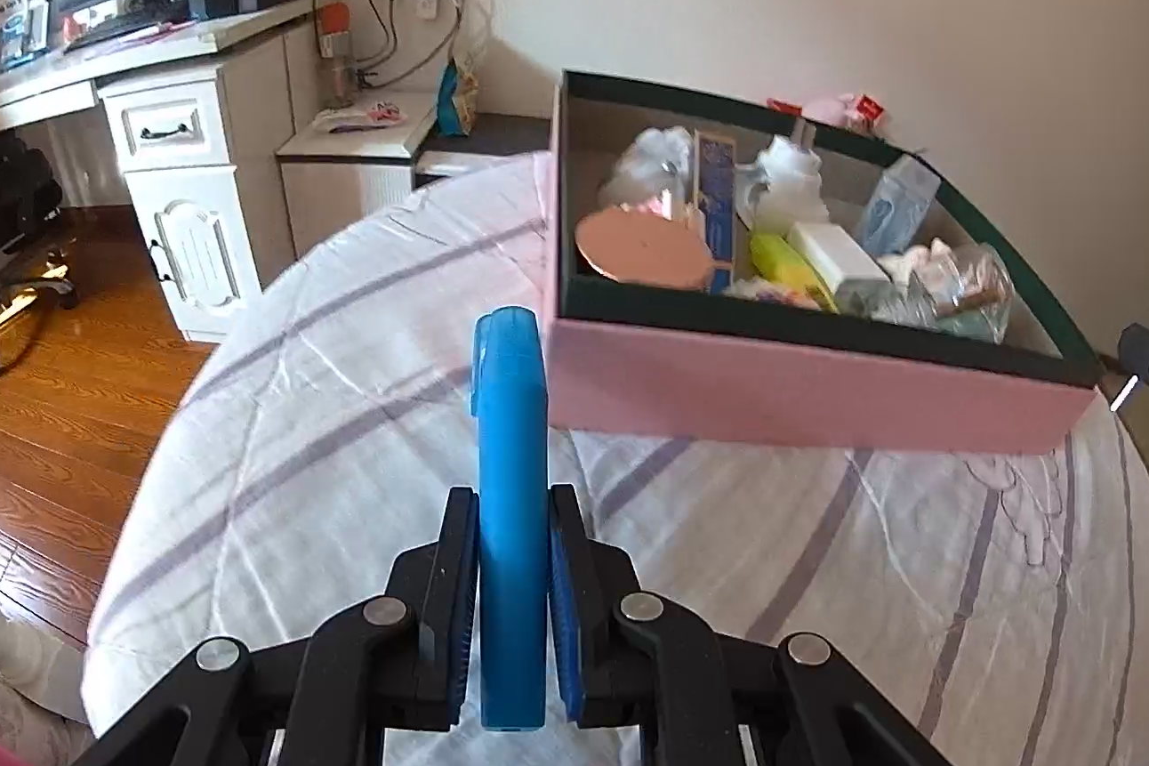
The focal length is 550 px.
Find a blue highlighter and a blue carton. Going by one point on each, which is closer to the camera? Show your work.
Blue highlighter: at (511, 490), depth ≈ 9.5 cm
Blue carton: at (716, 205), depth ≈ 21.8 cm
Comparison: 9.5 < 21.8
Answer: blue highlighter
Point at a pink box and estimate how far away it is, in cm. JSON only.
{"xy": [812, 392], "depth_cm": 16.0}
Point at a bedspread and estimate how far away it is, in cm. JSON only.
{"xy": [830, 579], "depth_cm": 13.8}
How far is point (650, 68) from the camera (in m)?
1.149
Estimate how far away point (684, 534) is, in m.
0.150
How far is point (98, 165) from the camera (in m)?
1.467
